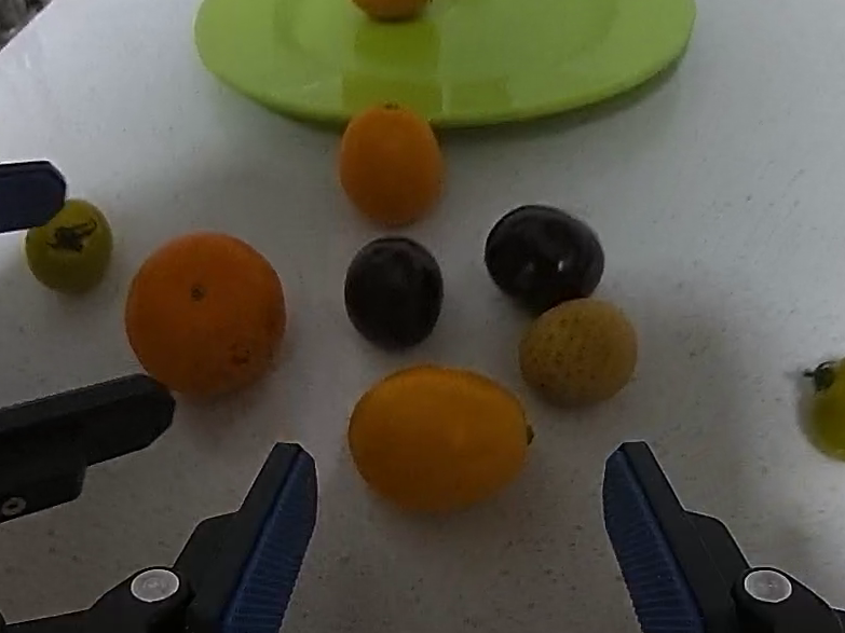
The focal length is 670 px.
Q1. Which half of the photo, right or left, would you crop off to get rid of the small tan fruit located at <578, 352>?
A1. right

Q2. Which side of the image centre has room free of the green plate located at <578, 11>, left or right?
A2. left

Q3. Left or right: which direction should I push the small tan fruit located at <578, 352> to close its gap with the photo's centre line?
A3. left

